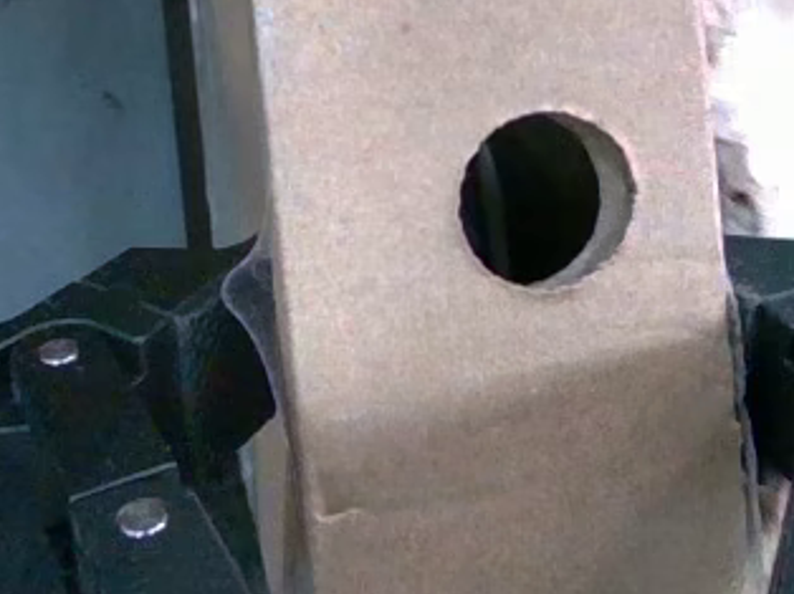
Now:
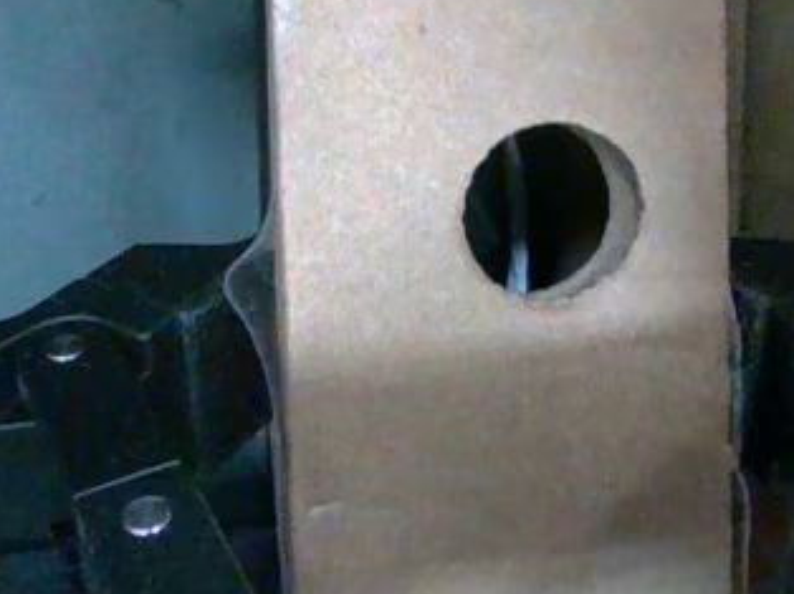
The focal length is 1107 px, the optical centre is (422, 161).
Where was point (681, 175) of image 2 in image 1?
moved
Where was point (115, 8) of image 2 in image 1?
[79, 115]
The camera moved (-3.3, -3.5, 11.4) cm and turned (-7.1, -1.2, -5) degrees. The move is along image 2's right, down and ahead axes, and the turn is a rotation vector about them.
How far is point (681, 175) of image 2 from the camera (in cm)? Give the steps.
Same point in image 1: it moved, so can't triangulate
Depth ≈ 11.9 cm
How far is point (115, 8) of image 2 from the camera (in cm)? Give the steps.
Same point in image 1: (79, 115)
Lens distortion: small
With the camera's turn undone = (79, 115) rotated by (7.1, 1.2, 5) degrees = (111, -52)
Disparity in y = -52 - 8 = -60 px
Pixels from centre = -52 - 161 = -213 px
Depth = (focal length × move down - pixels from centre × move ahead) / disparity = (1107 × (-3.5) - (-213) × 11.4) / (-60) = (-3874.5 - (-2428.2)) / (-60) = -1446.3 / (-60) = 24.1 cm
